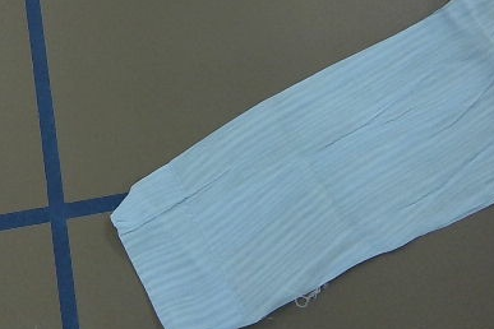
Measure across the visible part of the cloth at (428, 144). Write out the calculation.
True size ≈ 13.2 cm
Endpoints: (362, 52), (475, 211)
Size in pixels = √((475 - 362)² + (211 - 52)²) = 195 px
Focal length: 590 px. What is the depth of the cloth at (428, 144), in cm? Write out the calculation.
Distance from the camera = focal length × true size / size in pixels = 590 × 13.2 / 195 = 39.9 cm
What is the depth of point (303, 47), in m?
0.425
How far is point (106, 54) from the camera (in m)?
0.413
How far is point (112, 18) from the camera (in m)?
0.420
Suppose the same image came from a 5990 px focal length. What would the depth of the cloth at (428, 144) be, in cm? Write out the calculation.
Distance from the camera = focal length × true size / size in pixels = 5990 × 13.2 / 195 = 405.5 cm
